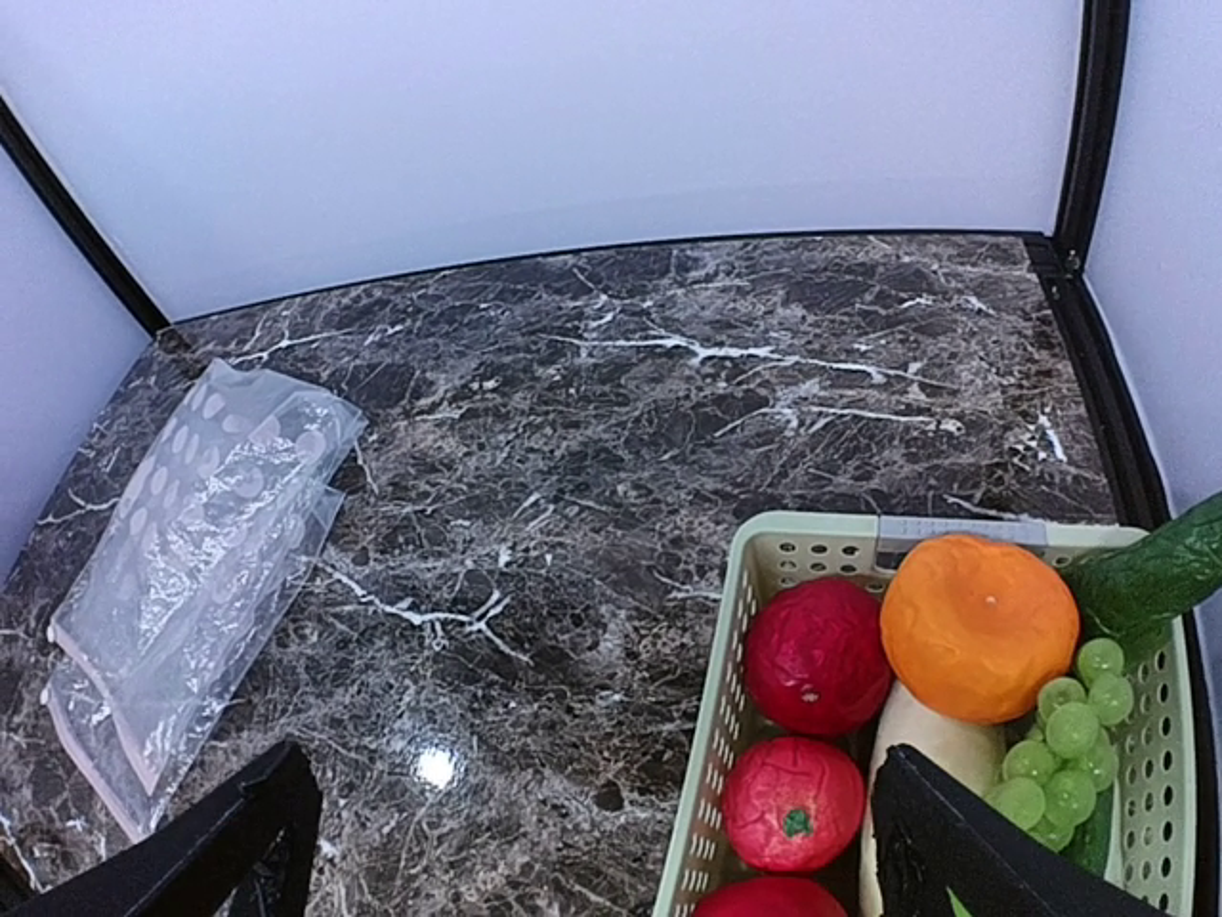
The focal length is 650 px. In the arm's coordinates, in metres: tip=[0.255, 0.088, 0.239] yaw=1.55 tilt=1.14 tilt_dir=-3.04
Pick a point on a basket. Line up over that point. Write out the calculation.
Basket: at (783, 549)
Where the gripper would land: (716, 858)
Offset right in the picture: about 0.045 m
Offset up in the picture: about 0.132 m
Picture right, in the arm's axes = (cos(yaw), sin(yaw)) = (cos(1.55), sin(1.55)) = (0.021, 1.000)
Picture up, in the arm's axes = (-sin(yaw), cos(yaw)) = (-1.000, 0.021)
Move = offset right * picture right + offset up * picture up = 0.045 * (0.021, 1.000) + 0.132 * (-1.000, 0.021) = (-0.131, 0.048) m
Goal = tip + move = (0.255, 0.088) + (-0.131, 0.048) = (0.124, 0.136) m
Distance to move = sqrt((-0.131)^2 + 0.048^2) = 0.140 m
Already lined up (within 0.02 m)? 0.140 >= 0.02, so no
